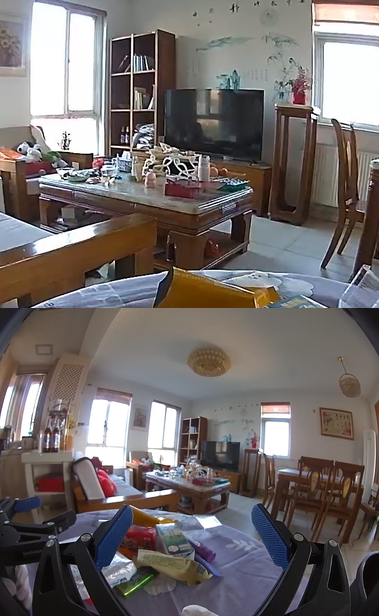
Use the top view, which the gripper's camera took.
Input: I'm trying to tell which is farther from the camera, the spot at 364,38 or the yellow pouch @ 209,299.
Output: The spot at 364,38 is the more distant one.
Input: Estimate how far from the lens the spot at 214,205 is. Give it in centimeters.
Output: About 201.0 centimeters.
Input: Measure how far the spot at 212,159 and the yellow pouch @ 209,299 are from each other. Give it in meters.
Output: Somewhere around 3.590 meters.
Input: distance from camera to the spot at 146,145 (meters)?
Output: Roughly 4.291 meters from the viewpoint.
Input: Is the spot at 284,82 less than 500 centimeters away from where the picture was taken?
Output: yes
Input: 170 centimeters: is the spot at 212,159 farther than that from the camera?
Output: yes
